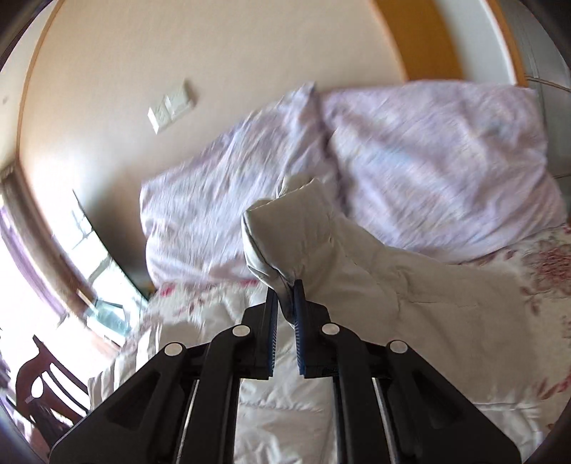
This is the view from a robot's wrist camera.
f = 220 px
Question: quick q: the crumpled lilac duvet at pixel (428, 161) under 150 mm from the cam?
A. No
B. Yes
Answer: A.

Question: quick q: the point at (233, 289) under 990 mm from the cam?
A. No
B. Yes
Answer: B.

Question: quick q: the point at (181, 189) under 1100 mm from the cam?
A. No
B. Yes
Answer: B.

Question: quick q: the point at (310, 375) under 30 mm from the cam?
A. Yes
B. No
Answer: B.

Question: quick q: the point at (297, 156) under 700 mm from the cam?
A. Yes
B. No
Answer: A.

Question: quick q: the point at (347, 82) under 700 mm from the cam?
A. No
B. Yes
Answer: B.

